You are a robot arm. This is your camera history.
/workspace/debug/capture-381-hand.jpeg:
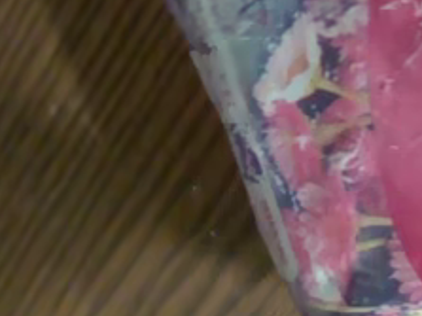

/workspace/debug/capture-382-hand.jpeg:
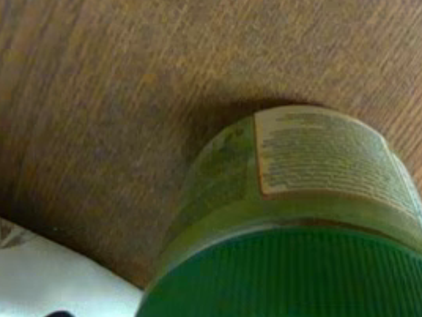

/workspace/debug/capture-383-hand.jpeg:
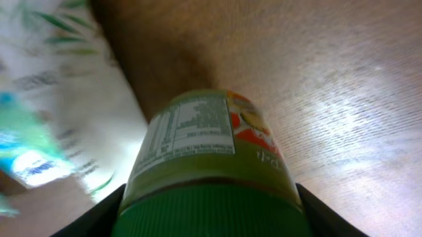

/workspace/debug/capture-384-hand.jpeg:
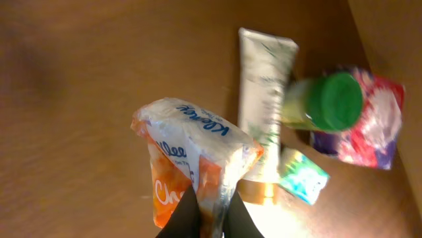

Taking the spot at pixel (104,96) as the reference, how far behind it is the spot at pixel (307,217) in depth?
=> Approx. 10.4 cm.
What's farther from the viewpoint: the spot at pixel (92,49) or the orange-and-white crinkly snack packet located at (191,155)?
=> The spot at pixel (92,49).
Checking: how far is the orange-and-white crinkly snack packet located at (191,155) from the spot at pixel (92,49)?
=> Approx. 20.4 cm.
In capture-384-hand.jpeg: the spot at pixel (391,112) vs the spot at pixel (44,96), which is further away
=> The spot at pixel (391,112).
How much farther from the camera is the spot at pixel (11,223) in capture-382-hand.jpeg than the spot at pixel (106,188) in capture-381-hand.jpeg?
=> 3.1 cm.
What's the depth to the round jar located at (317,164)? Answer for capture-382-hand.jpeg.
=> Approx. 10.6 cm.
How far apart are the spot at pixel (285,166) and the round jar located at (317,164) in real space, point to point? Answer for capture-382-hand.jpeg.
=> Approx. 0.7 cm.
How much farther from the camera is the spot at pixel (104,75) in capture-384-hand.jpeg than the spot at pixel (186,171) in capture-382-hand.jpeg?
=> 7.6 cm.
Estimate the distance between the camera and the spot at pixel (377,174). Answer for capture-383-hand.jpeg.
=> Approx. 18.5 cm.
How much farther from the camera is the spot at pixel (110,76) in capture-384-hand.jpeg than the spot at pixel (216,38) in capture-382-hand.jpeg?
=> 9.6 cm.
